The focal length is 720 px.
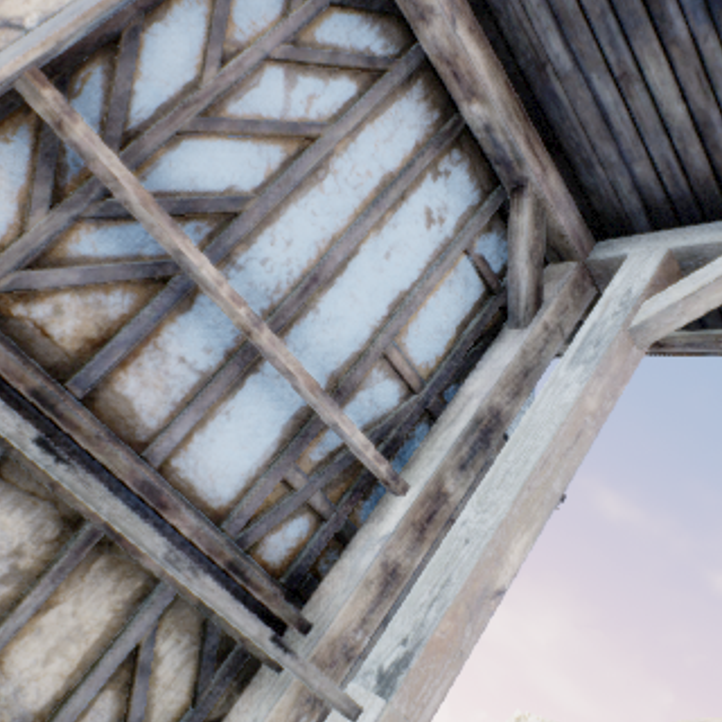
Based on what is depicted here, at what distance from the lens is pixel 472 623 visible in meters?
3.06

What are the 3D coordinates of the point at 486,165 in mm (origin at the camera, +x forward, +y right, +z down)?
(4538, 796, -1205)

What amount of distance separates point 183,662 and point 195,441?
1.03m

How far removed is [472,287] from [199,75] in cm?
196

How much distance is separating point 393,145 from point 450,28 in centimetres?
66

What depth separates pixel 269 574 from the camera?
360 cm

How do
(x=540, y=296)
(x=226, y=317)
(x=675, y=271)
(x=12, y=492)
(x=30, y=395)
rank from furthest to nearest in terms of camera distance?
(x=540, y=296)
(x=675, y=271)
(x=226, y=317)
(x=12, y=492)
(x=30, y=395)

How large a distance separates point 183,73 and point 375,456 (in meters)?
2.01

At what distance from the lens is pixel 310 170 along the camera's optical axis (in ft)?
12.3

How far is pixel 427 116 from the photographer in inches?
168

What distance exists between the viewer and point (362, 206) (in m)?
3.97

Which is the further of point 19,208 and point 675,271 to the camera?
point 675,271

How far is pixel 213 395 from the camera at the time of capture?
340cm

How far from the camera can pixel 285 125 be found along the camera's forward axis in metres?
3.66

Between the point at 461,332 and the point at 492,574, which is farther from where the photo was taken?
the point at 461,332

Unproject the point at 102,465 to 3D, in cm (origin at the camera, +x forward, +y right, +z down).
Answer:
(309, -108, 45)

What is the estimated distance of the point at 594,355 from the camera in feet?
12.0

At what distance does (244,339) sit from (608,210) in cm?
236

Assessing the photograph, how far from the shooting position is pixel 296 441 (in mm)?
3661

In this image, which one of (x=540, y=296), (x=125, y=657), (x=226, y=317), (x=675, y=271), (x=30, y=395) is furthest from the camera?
(x=540, y=296)

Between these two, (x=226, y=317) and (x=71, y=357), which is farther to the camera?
(x=226, y=317)

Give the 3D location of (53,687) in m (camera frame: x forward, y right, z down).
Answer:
(3.00, -1.27, 1.36)

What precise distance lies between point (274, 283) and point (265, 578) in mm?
1462
